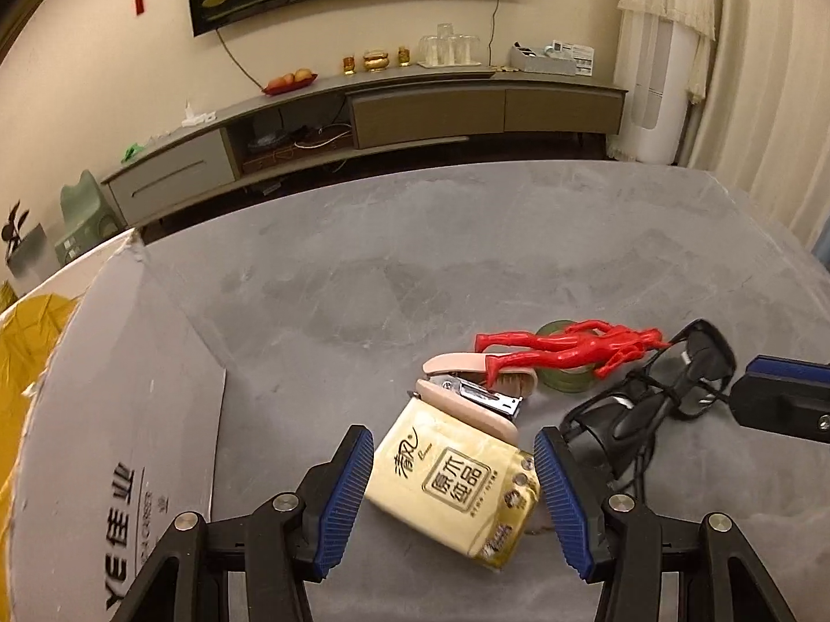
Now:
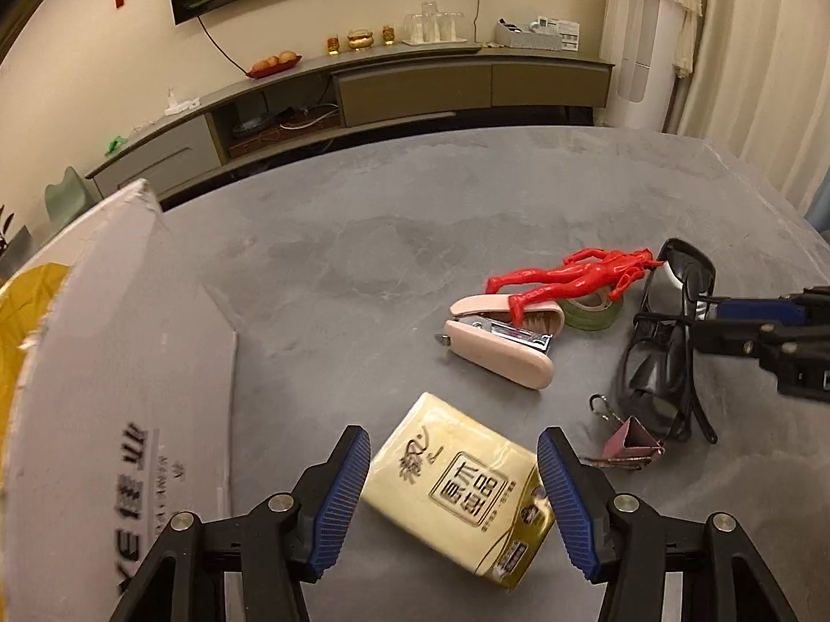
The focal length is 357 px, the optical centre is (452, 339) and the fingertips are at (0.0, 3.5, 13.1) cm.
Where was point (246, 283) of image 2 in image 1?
[240, 320]
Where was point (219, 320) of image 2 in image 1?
[208, 361]
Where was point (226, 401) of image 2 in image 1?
[213, 436]
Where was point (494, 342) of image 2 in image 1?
[460, 404]
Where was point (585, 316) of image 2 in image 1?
[566, 379]
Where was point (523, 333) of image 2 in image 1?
[493, 395]
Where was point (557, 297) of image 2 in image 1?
[542, 365]
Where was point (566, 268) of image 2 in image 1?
[561, 337]
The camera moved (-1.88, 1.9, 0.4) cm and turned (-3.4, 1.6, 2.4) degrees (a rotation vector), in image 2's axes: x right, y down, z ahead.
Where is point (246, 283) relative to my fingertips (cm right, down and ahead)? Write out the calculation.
In image 1: (240, 320)
Lens distortion: too large to triangulate
Depth ≈ 22.8 cm
Right of the camera ≈ -15.1 cm
Down from the camera ≈ -4.2 cm
From the fingertips = (right, down, depth) - fingertips = (-15.1, -4.2, 22.8) - (0.0, 3.5, 13.1) = (-15.1, -7.7, 9.7) cm
If I closed now, would that point be between the fingertips? no
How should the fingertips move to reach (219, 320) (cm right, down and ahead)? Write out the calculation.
In image 1: (208, 361)
Lens distortion: too large to triangulate
Depth ≈ 17.2 cm
Right of the camera ≈ -13.3 cm
Down from the camera ≈ -1.1 cm
From the fingertips = (right, down, depth) - fingertips = (-13.3, -1.1, 17.2) - (0.0, 3.5, 13.1) = (-13.3, -4.6, 4.1) cm
If I closed now, would that point be between the fingertips? no
